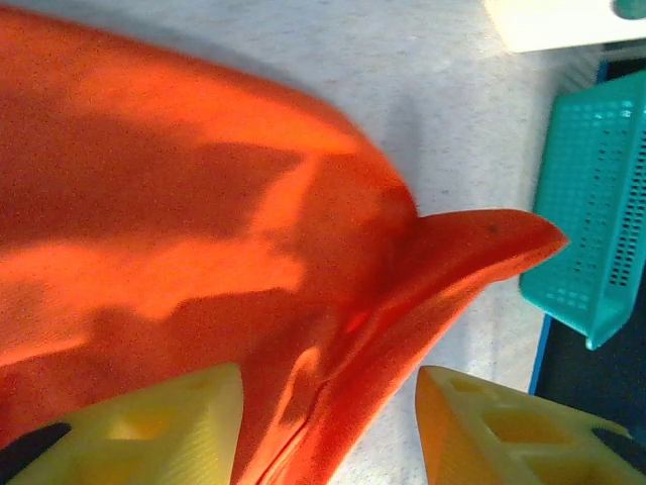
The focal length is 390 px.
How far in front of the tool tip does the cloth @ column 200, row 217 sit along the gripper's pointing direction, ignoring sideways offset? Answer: Roughly 123 mm.
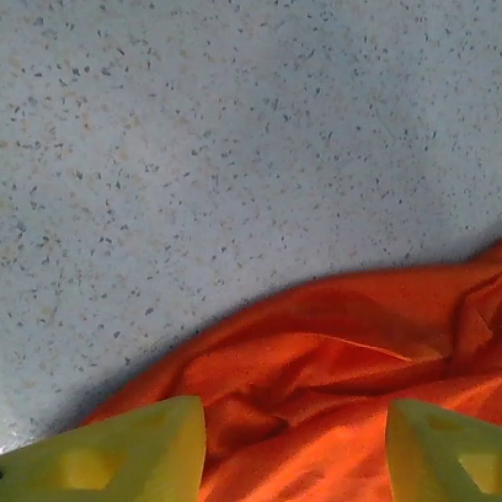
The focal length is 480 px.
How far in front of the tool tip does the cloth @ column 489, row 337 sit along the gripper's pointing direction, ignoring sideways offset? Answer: Roughly 217 mm.
